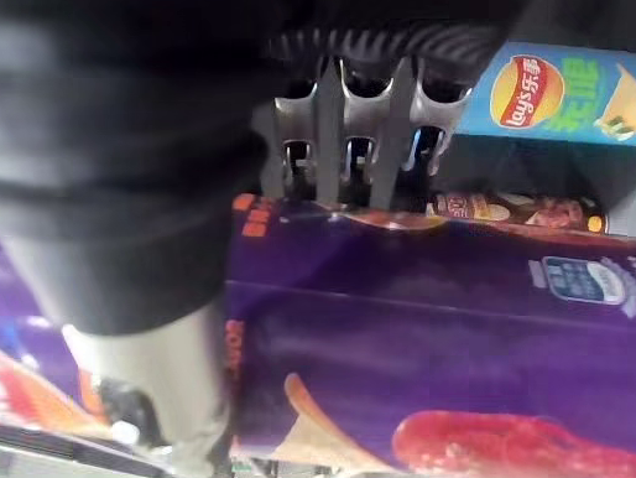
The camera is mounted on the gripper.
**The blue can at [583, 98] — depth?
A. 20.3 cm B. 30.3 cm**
A.

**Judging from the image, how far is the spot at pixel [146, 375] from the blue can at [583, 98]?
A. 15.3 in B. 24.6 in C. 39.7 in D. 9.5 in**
D.

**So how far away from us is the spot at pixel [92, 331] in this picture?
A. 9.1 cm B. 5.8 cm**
B.

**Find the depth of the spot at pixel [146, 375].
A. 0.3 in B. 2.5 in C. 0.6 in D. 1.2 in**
B.

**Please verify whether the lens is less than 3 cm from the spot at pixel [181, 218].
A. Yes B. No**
B.

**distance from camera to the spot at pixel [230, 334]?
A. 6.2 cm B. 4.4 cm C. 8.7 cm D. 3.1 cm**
C.

